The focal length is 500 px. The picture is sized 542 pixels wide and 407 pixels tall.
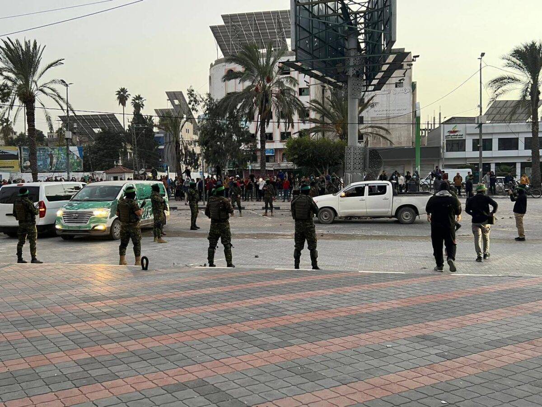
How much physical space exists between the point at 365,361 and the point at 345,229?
13437 millimetres

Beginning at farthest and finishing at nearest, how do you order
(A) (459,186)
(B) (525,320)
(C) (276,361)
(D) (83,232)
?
(A) (459,186), (D) (83,232), (B) (525,320), (C) (276,361)

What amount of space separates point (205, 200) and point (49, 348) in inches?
1091

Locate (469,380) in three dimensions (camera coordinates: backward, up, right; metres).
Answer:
(-4.20, -1.47, 1.66)

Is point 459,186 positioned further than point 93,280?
Yes

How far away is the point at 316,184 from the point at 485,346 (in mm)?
19784

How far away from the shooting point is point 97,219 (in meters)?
14.4

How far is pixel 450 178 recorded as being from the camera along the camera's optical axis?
4175cm

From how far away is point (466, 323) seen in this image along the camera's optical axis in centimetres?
583

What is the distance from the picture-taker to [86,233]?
14391 millimetres

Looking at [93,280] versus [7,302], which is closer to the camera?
[7,302]

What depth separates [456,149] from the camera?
2434 inches

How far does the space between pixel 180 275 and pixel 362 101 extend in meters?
41.3

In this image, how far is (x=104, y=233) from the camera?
1455cm

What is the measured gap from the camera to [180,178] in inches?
1452

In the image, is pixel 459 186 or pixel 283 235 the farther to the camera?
pixel 459 186

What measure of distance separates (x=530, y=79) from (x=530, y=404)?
34.7 m

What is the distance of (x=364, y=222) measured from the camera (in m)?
20.0

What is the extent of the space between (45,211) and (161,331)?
1169cm

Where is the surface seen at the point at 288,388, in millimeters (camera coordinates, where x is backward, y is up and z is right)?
(-4039, -1478, 139)

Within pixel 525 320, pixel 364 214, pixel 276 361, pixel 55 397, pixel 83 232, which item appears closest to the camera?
pixel 55 397

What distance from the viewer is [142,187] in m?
16.4

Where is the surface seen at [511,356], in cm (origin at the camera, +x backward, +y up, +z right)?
(-476, -144, 227)
